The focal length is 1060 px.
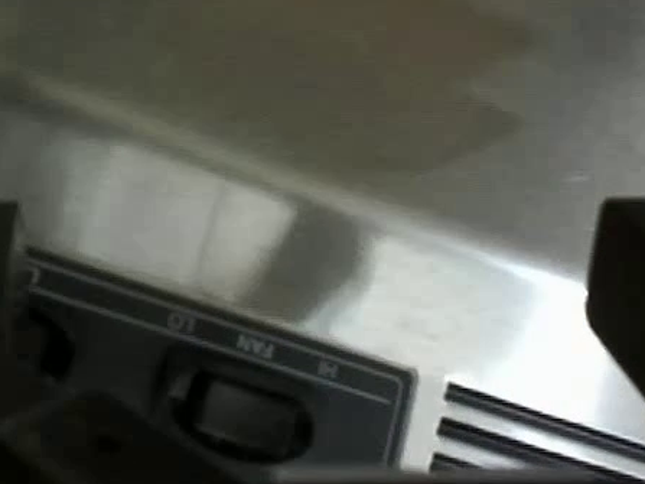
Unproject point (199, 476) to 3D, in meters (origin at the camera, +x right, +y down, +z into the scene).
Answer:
(-0.010, 0.020, 0.091)

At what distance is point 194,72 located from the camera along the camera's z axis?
0.558ft

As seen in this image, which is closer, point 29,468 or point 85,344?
point 29,468

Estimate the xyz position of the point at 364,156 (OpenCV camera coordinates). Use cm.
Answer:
(0.7, -1.5, 18.9)

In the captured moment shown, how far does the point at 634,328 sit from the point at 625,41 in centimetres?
4.0

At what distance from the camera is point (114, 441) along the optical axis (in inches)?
3.66

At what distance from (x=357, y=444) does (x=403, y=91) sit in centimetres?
6.8

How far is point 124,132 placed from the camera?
0.598 ft

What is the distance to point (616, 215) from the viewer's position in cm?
16.6

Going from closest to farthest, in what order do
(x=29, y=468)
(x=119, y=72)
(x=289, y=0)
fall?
(x=29, y=468) < (x=289, y=0) < (x=119, y=72)

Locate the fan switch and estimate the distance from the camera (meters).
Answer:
(246, 415), 0.186 meters

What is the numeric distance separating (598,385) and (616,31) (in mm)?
92

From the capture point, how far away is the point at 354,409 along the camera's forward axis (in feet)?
0.66

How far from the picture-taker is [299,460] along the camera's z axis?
19.5cm

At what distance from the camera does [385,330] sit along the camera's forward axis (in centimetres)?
20.4

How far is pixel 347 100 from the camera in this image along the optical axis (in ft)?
0.57

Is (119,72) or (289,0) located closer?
(289,0)

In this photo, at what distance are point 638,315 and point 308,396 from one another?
0.06m
